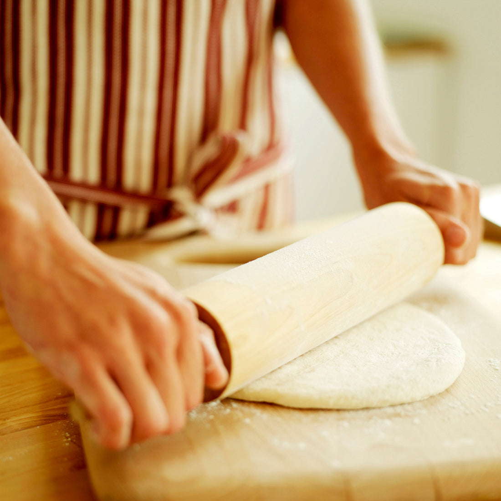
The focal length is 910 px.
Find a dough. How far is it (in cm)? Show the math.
Position in the image: (368, 365)
Opposite edges: (232, 396), (460, 342)
Span in pixels = sqrt((460 - 232)^2 + (396 - 342)^2) = 234 px
Real span: about 17.1 cm
Distance from the camera = focal length * real span / span in pixels = 910 * 17.1 / 234 = 66.5 cm
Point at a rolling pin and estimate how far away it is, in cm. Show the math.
Position in the image: (316, 288)
Opposite edges: (216, 339), (437, 228)
Span in pixels = sqrt((437 - 216)^2 + (339 - 228)^2) = 247 px
Real span: about 18.4 cm
Distance from the camera = focal length * real span / span in pixels = 910 * 18.4 / 247 = 67.8 cm
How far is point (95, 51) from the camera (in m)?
0.876
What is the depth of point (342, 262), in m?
0.699
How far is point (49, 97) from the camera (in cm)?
89.4
